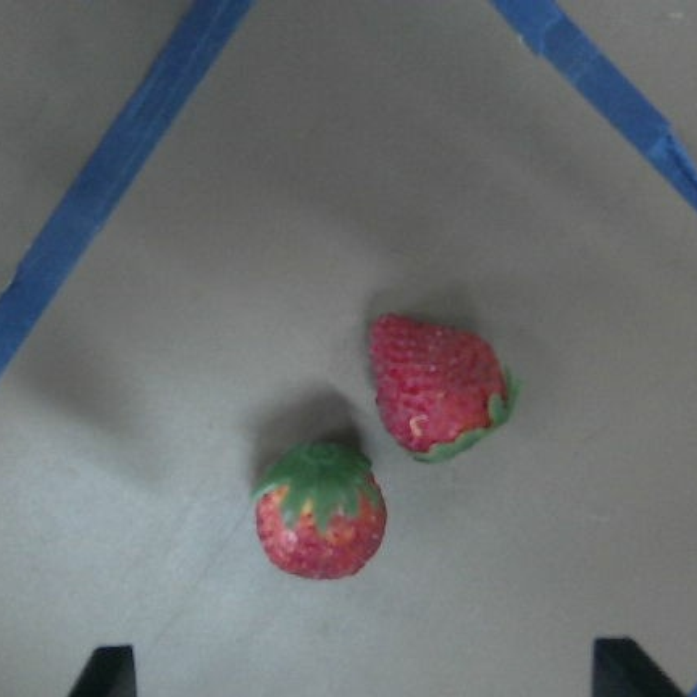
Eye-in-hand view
Query: Given the wrist camera frame, should the end effector be moved up or down to point directly at the strawberry @ (320, 499)?
[A] down [B] up
Result: [B]
Query: What's the left-right separation from the fingertips to the strawberry @ (320, 499), in centimeters?
Result: left by 0.8 cm
Query: Estimate how much forward motion is left before the fingertips come level with the strawberry @ (320, 499). I need it in centimeters.
Result: 1.0 cm
